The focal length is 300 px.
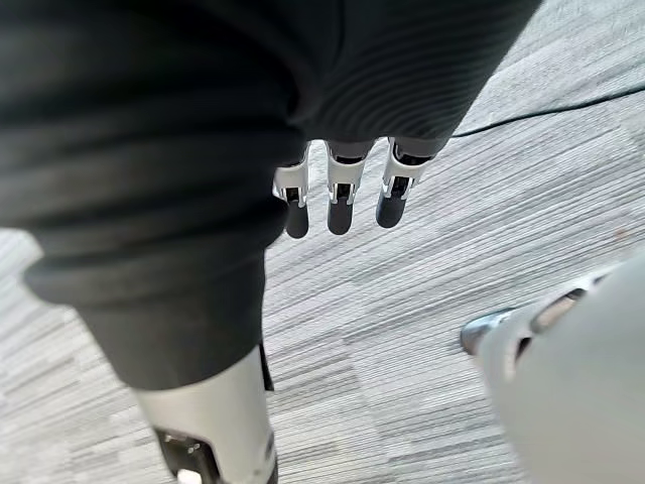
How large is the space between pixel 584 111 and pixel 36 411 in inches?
62.18

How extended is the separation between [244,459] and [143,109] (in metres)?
0.078

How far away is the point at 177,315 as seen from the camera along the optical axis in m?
0.055

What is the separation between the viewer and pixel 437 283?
1.762 feet

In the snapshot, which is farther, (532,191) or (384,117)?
(532,191)

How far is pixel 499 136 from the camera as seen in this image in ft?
1.660

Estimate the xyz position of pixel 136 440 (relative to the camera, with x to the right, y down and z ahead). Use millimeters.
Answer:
(-461, 477, 783)

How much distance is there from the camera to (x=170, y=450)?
6.9 cm

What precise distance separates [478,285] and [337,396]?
1.096ft

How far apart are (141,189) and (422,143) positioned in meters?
0.107

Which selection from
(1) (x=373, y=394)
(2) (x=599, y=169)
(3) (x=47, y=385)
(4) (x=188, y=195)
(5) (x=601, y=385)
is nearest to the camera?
(4) (x=188, y=195)

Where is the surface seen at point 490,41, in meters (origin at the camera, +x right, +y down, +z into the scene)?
(0.037, -0.045, 0.065)

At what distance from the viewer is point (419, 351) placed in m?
0.542

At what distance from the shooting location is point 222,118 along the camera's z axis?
0.154ft

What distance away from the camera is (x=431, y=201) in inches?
21.27

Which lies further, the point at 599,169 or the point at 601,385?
the point at 599,169

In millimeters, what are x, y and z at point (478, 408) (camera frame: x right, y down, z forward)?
(265, 252, 501)

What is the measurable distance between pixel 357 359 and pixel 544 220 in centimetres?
39.1

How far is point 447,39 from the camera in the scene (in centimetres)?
6.1

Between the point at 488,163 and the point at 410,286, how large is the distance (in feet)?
0.798

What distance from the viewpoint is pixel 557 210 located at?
46.9cm

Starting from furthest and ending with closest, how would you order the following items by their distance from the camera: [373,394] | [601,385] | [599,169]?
1. [373,394]
2. [599,169]
3. [601,385]

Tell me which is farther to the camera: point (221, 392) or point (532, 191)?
point (532, 191)
